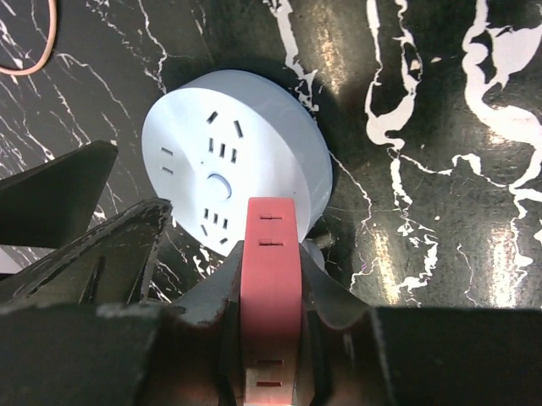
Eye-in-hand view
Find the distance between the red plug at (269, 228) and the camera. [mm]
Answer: Estimated at 104 millimeters.
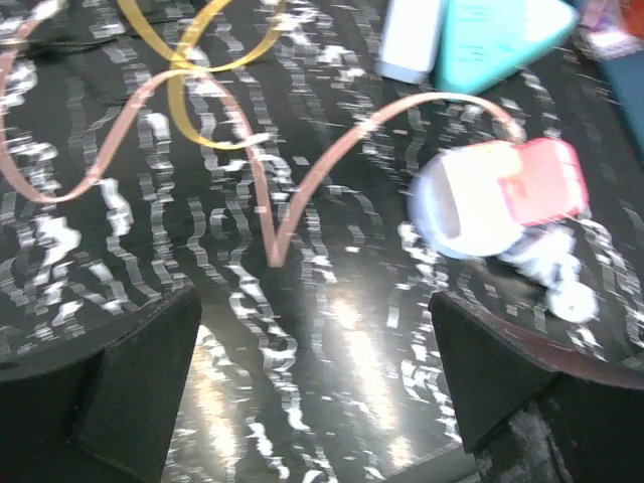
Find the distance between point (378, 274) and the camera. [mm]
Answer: Estimated at 361 millimeters.
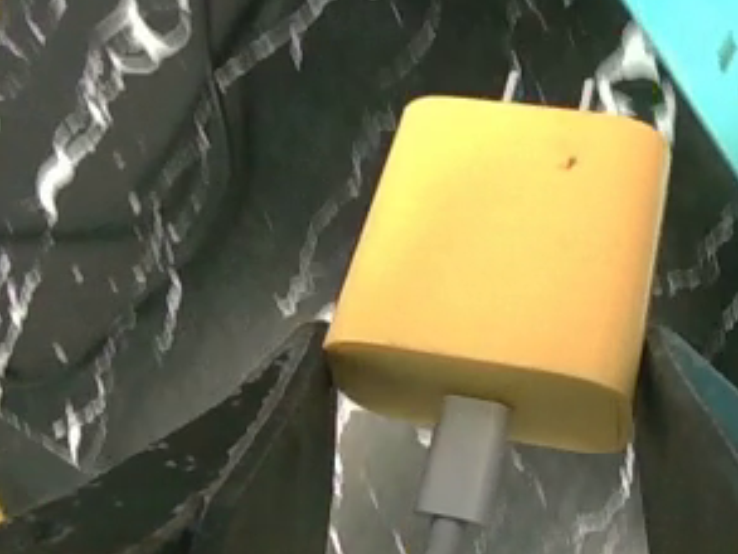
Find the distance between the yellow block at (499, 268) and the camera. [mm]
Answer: Estimated at 130 millimeters.
